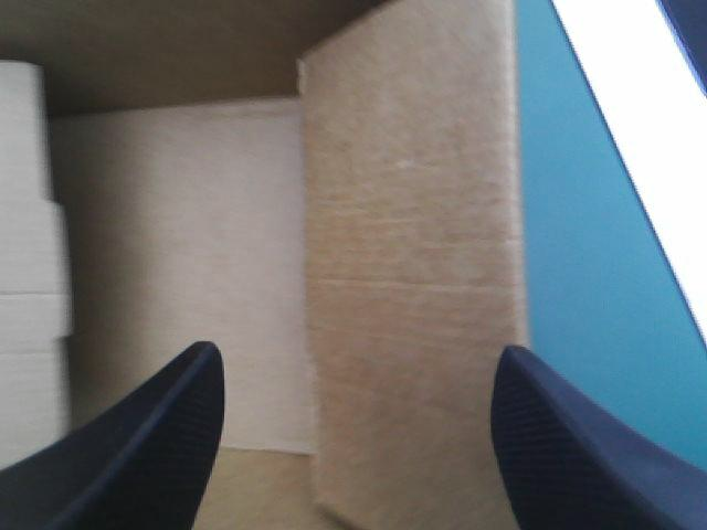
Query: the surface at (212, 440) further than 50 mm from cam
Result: yes
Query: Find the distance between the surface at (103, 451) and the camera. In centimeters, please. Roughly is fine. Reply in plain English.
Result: Relative to the camera, the surface at (103, 451) sits at a depth of 8 cm.
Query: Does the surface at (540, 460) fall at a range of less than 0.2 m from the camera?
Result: yes
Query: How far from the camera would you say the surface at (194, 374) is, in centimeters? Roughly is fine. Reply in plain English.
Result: The estimated depth of the surface at (194, 374) from the camera is 10 cm.
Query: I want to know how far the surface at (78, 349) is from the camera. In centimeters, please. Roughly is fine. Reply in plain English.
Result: The surface at (78, 349) sits 31 cm from the camera.
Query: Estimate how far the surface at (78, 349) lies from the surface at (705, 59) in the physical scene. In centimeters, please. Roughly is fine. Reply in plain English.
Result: The segment joining the surface at (705, 59) and the surface at (78, 349) has a length of 36 cm.
